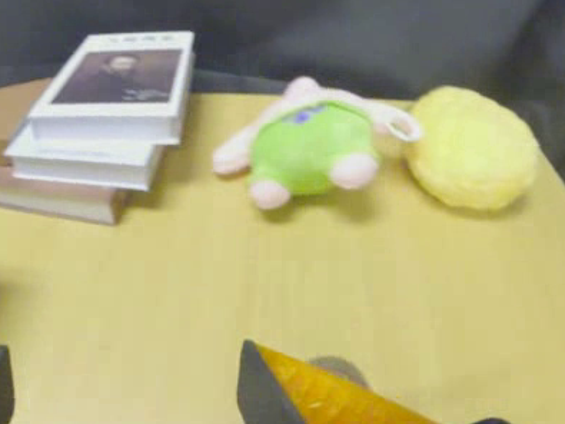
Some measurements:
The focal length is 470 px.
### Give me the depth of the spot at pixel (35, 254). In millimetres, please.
Approx. 441 millimetres

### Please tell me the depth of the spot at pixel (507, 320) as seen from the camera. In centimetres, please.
Approx. 42.5 centimetres

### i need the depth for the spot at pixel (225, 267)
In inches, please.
Approx. 18.0 inches

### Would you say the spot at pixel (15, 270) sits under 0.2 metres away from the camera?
No

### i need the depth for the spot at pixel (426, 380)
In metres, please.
Approx. 0.377 metres

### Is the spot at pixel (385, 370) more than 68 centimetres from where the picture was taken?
No

